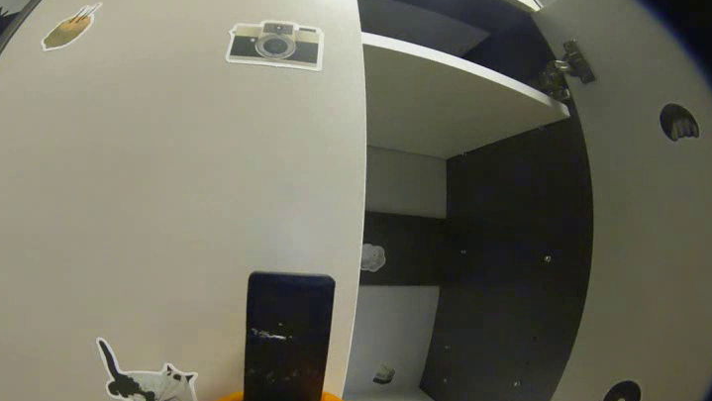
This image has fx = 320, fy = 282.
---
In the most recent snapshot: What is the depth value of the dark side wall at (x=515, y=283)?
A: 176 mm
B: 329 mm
B
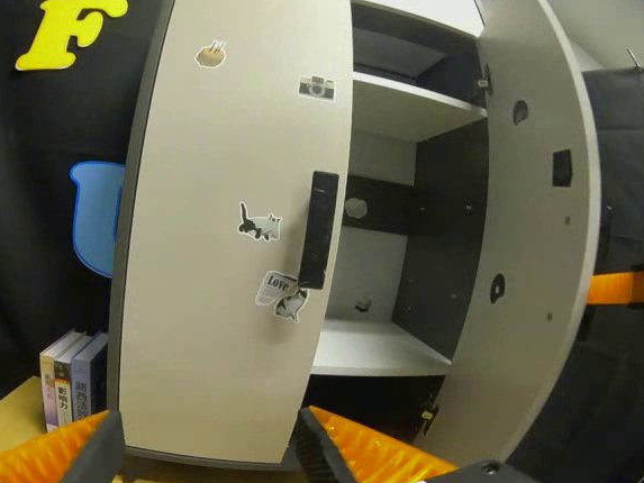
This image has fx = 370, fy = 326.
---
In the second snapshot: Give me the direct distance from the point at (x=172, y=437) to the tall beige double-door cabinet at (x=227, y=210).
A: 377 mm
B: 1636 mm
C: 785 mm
A
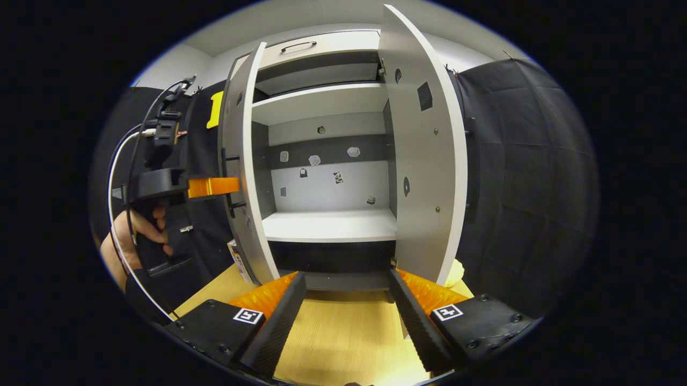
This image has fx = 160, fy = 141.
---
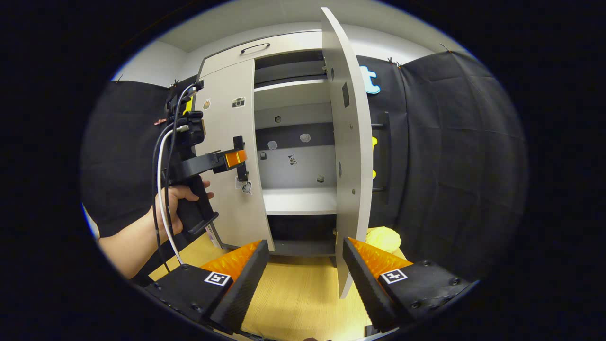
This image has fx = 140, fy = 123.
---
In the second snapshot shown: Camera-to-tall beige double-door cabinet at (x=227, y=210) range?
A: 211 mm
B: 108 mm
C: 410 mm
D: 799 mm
C
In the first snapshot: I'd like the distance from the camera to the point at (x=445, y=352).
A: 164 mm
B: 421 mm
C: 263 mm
B
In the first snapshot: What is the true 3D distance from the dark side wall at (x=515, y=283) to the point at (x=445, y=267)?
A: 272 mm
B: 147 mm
B
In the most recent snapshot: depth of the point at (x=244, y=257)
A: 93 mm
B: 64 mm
A
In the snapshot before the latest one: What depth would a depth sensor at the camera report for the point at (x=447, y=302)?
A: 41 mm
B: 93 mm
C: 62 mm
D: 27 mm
C
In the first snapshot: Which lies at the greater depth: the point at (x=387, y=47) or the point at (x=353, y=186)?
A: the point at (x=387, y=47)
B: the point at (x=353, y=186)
A
